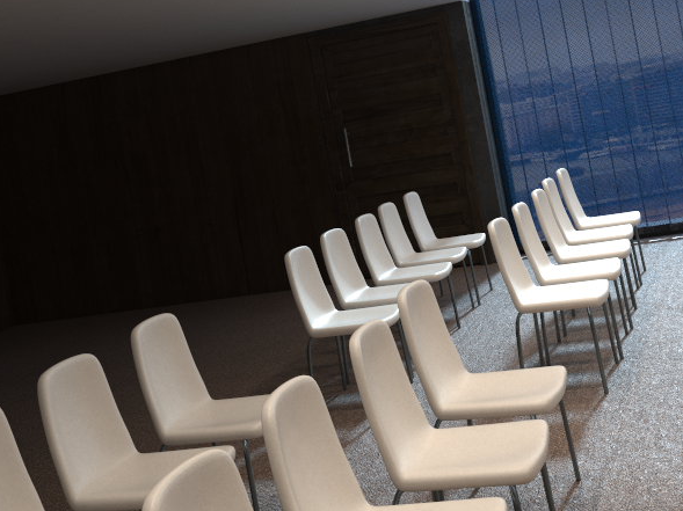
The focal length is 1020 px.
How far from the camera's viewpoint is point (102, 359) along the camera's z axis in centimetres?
863

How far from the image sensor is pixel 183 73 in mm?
10231

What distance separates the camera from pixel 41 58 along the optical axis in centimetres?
801

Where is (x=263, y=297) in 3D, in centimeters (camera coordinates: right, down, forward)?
(-75, 38, 1016)

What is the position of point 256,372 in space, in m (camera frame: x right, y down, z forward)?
(-0.56, 0.76, 7.14)

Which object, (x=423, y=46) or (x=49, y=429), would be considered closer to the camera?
(x=49, y=429)

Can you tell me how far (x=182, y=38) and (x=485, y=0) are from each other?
2905 millimetres

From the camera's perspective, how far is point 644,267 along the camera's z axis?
7.91m

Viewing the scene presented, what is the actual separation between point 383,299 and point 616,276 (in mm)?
1392

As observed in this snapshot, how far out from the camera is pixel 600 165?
9235mm

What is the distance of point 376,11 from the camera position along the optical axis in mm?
8768

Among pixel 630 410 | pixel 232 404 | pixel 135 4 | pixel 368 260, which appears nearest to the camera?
pixel 232 404

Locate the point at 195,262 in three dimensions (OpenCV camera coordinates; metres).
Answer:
(-1.47, 0.05, 10.58)

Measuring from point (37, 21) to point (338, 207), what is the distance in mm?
4481

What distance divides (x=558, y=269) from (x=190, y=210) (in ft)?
17.1

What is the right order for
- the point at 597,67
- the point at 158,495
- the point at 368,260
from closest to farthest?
the point at 158,495, the point at 368,260, the point at 597,67

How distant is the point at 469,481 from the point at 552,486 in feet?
3.76

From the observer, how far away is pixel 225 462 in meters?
2.52

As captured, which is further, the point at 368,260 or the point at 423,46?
the point at 423,46

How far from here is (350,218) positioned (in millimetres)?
9946

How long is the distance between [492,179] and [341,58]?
73.5 inches

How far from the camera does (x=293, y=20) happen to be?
837cm
